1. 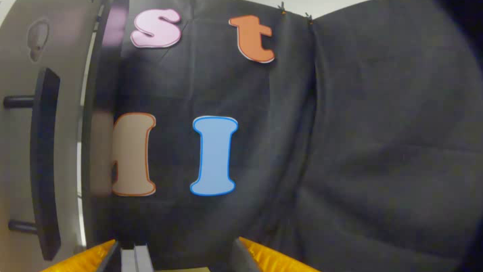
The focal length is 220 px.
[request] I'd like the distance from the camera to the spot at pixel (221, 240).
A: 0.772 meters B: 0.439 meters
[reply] A
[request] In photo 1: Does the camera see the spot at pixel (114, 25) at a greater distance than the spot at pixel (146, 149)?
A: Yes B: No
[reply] B
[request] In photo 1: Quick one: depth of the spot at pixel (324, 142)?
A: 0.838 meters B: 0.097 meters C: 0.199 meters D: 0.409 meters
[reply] A
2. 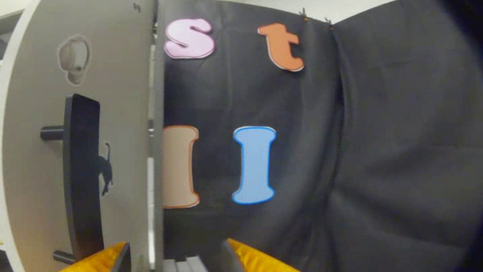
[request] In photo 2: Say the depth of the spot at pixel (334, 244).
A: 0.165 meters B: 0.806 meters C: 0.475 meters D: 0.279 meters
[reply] B
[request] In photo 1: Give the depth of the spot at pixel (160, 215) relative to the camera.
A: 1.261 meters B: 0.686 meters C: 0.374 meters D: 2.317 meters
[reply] B
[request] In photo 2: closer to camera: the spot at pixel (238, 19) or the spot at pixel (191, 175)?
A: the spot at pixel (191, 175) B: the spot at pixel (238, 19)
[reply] A
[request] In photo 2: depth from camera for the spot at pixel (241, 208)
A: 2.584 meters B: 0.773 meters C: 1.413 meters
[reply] B
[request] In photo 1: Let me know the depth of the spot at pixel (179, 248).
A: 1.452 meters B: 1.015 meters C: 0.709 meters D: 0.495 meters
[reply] C
